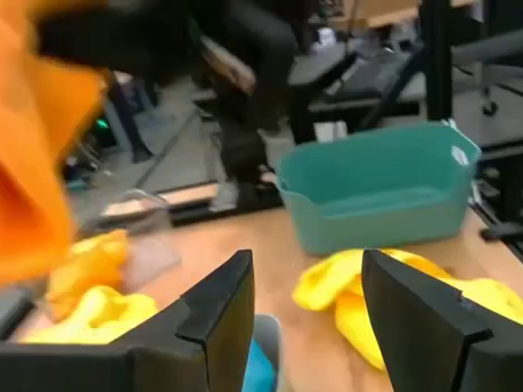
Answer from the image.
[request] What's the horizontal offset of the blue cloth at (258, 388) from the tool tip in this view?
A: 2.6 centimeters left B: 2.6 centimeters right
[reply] A
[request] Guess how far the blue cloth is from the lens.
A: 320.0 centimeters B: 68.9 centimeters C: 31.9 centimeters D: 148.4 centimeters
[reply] C
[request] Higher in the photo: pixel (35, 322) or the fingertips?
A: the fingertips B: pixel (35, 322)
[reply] A
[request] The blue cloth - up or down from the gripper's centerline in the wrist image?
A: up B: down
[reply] B
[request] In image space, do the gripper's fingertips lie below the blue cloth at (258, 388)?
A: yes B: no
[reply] B
